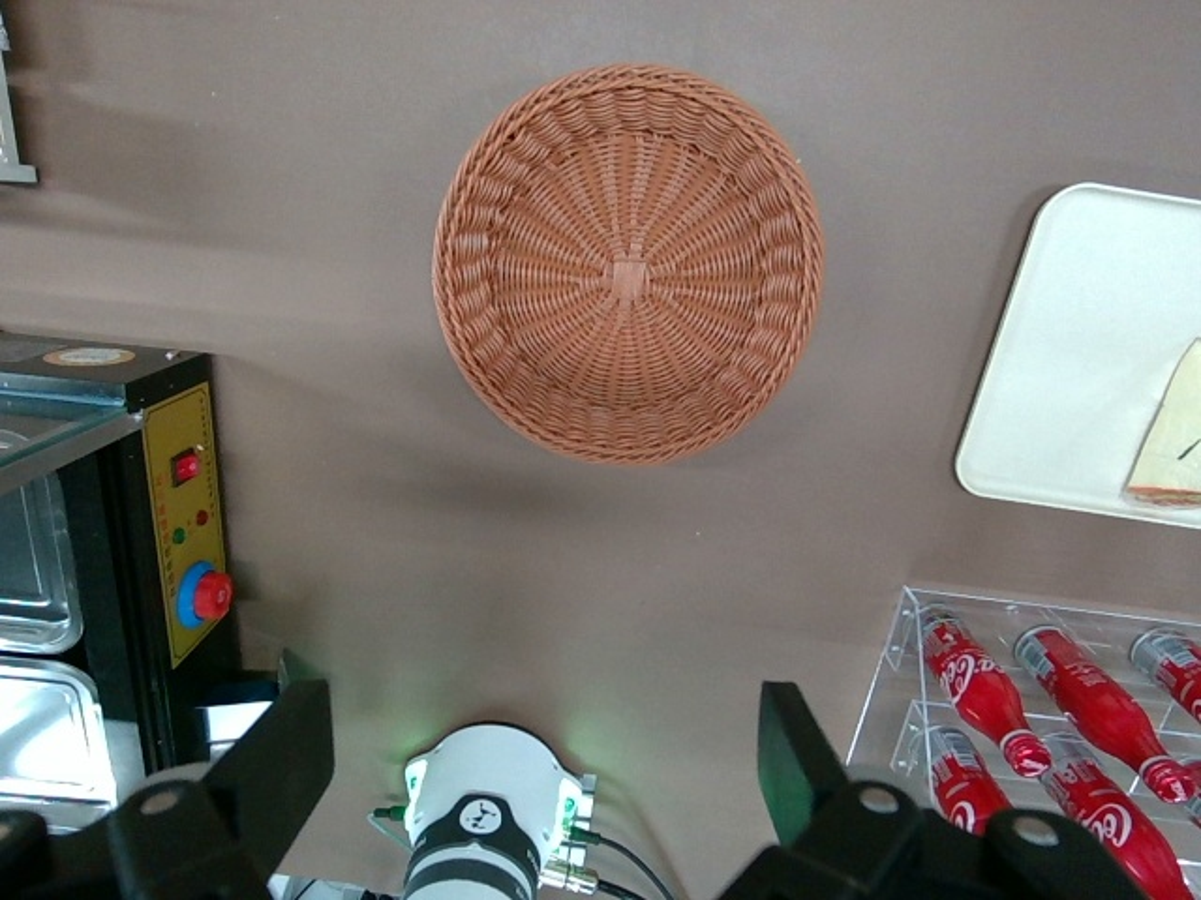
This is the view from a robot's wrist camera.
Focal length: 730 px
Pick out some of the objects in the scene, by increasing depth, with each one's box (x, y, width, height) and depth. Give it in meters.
black and yellow machine: [0, 334, 240, 497], 0.574 m
round wicker basket: [433, 66, 391, 397], 0.586 m
red soda bottle: [927, 728, 83, 108], 0.588 m
red soda bottle: [921, 606, 130, 170], 0.591 m
white rectangular tray: [957, 184, 244, 345], 0.596 m
red soda bottle: [1041, 733, 151, 167], 0.602 m
red soda bottle: [1013, 626, 184, 176], 0.614 m
clear plastic bottle organizer: [848, 587, 353, 305], 0.735 m

